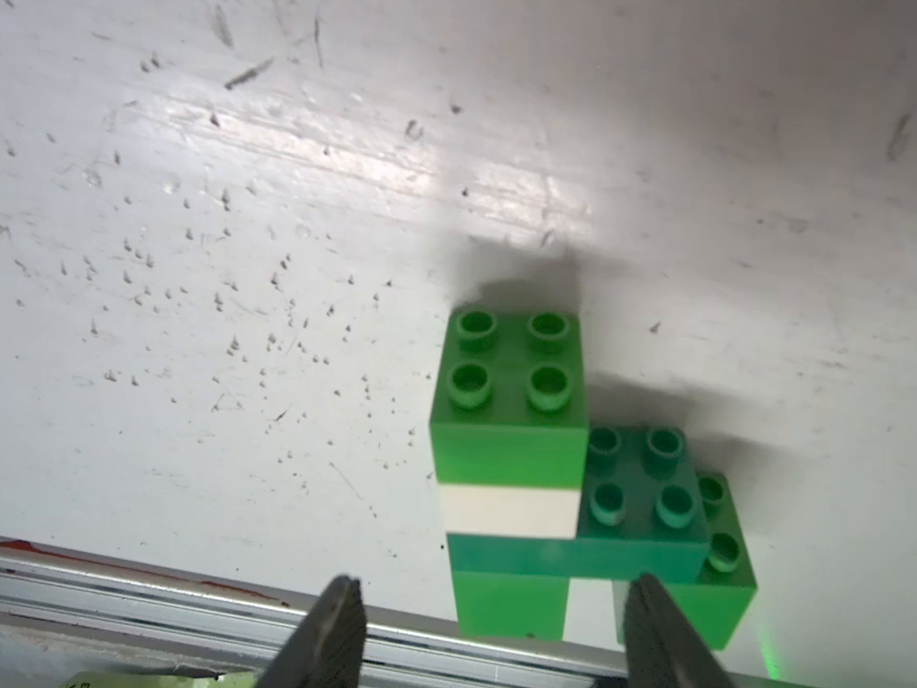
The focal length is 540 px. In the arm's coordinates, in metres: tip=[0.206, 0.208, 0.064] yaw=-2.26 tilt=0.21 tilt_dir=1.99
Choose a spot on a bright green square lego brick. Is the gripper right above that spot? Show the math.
Bright green square lego brick: at (511, 402)
Going straight down, the gripper lands at: (509, 476)
Offset right in the image ≈ 0.000 m
Offset up in the image ≈ 0.016 m
Image right, in the arm's axes = (cos(yaw), sin(yaw)) = (cos(-2.26), sin(-2.26)) = (-0.636, -0.772)
Image up, in the arm's axes = (-sin(yaw), cos(yaw)) = (0.772, -0.636)
Move = offset right * image right + offset up * image up = 0.000 * (-0.636, -0.772) + 0.016 * (0.772, -0.636) = (0.012, -0.010) m
New position = tip + move = (0.206, 0.208) + (0.012, -0.010) = (0.218, 0.198) m
Distance to move = sqrt(0.012^2 + (-0.010)^2) = 0.016 m
Lined up (within 0.02 m)? 0.016 < 0.02, so yes
